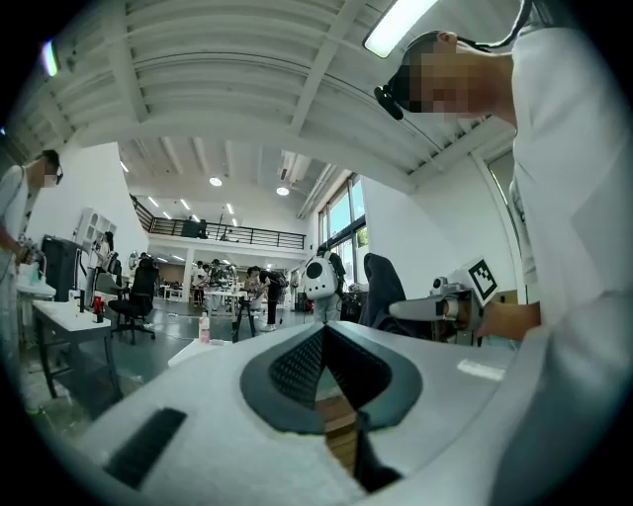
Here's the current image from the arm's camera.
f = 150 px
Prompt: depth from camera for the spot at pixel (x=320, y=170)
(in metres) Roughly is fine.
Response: 5.32 m.

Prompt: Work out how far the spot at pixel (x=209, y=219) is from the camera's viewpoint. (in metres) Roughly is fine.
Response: Close to 6.12 m.

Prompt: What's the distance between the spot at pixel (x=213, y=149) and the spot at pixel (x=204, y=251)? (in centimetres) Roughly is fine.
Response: 436 cm

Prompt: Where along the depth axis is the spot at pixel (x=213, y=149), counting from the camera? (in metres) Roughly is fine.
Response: Its depth is about 4.61 m.

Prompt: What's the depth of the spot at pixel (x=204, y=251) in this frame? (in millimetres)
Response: About 5666 mm.

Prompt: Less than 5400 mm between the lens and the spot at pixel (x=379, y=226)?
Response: yes

